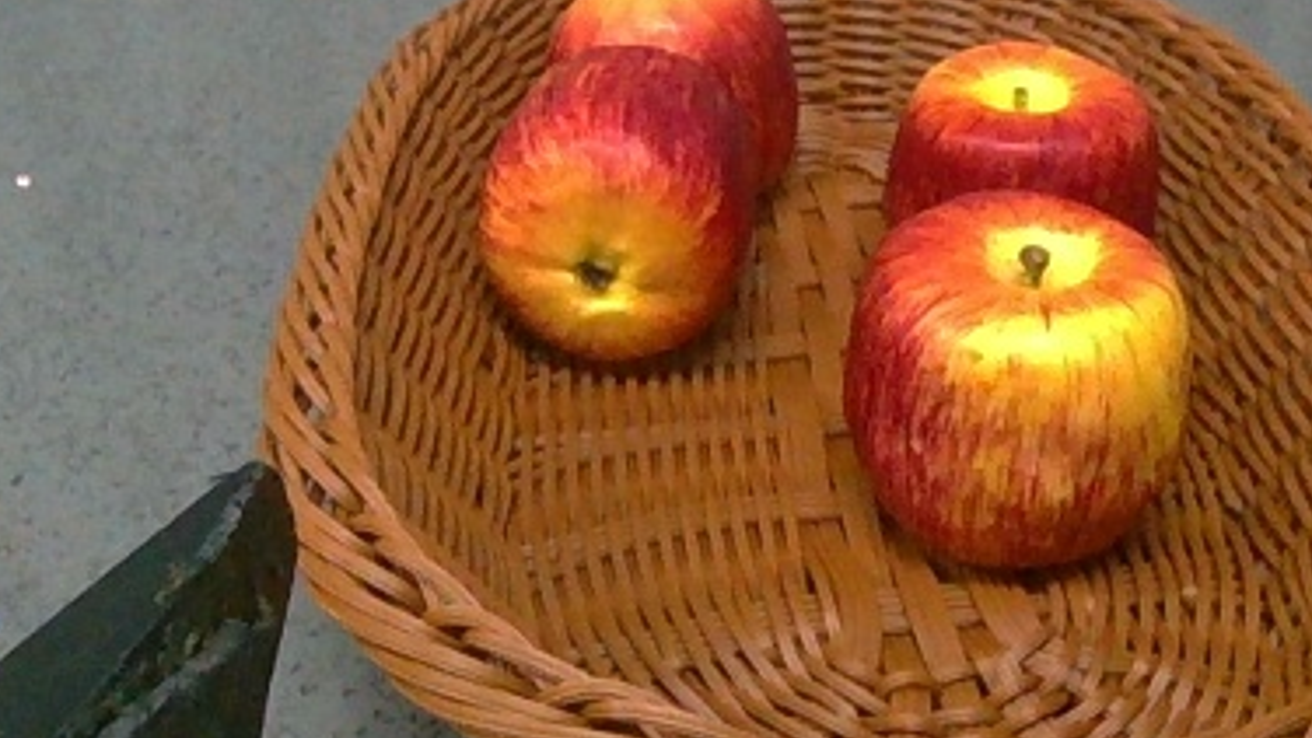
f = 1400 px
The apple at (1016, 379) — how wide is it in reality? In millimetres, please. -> Something like 66 mm.
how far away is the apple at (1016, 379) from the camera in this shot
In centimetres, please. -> Its depth is about 25.2 cm.
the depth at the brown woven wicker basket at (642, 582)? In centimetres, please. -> The camera is 27.5 cm from the brown woven wicker basket at (642, 582).
